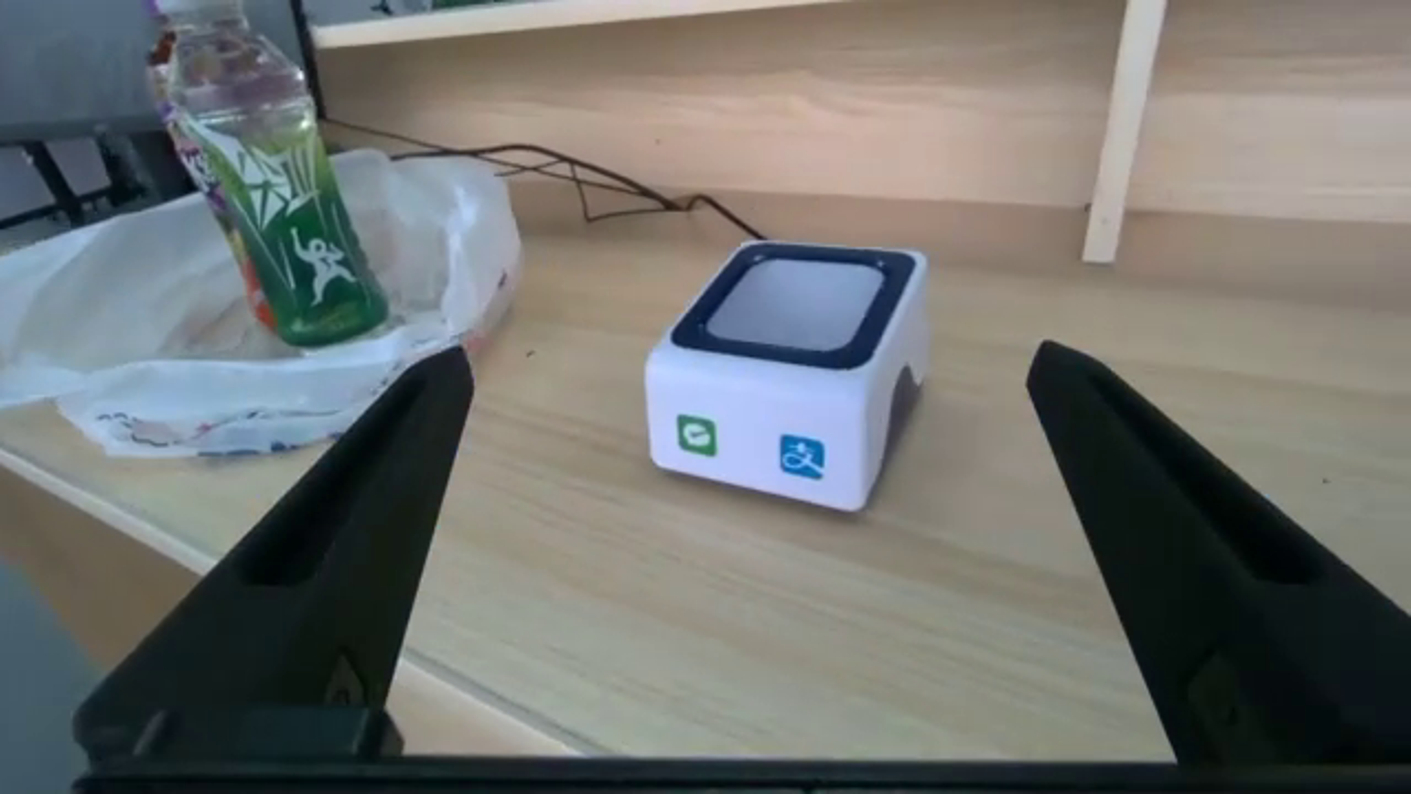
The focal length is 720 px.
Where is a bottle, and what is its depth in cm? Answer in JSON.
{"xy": [248, 113], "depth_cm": 38.9}
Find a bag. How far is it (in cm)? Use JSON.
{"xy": [135, 340], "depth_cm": 49.5}
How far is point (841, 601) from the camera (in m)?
0.26
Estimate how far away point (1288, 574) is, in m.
0.08
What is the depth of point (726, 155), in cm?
66.7
